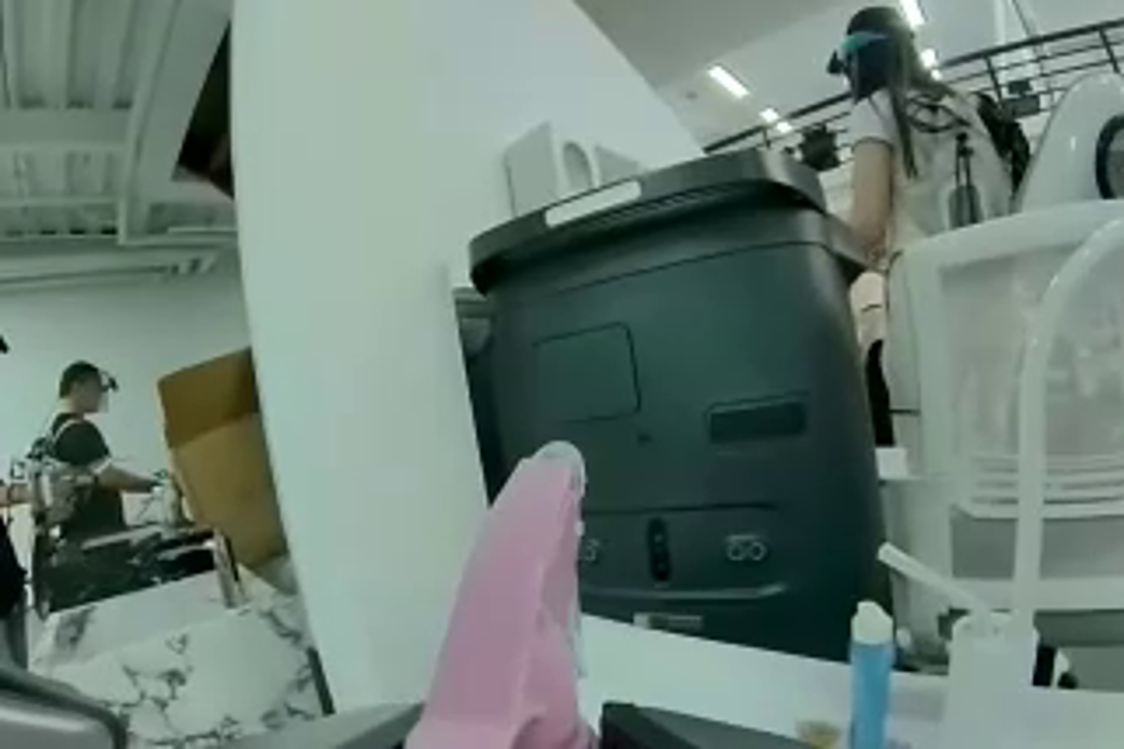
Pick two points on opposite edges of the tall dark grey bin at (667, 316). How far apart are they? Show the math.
True size ≈ 53.0 cm
Opposite edges: (493, 430), (866, 397)
Size in the image = √((866 − 493)² + (430 − 397)²) = 374 px
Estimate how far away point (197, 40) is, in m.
1.49
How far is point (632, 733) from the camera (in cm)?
8.6
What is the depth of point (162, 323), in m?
3.38
